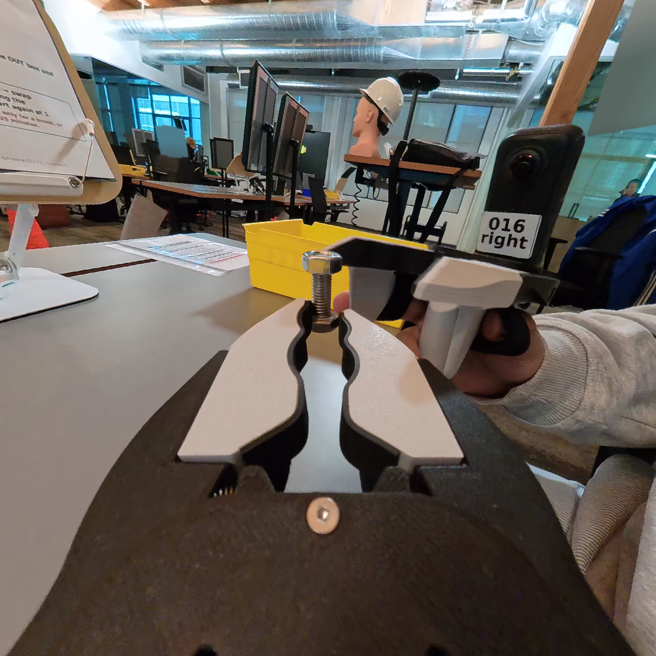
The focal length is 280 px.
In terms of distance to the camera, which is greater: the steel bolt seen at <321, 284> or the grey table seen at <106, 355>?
The grey table.
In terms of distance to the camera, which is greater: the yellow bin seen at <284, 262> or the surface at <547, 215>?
The yellow bin seen at <284, 262>.
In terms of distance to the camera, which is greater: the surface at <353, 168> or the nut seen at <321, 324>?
The surface at <353, 168>.
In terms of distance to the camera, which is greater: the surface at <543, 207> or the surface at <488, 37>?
The surface at <488, 37>.
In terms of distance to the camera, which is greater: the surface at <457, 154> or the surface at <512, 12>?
The surface at <512, 12>.
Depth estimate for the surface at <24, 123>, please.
~27.9 centimetres.
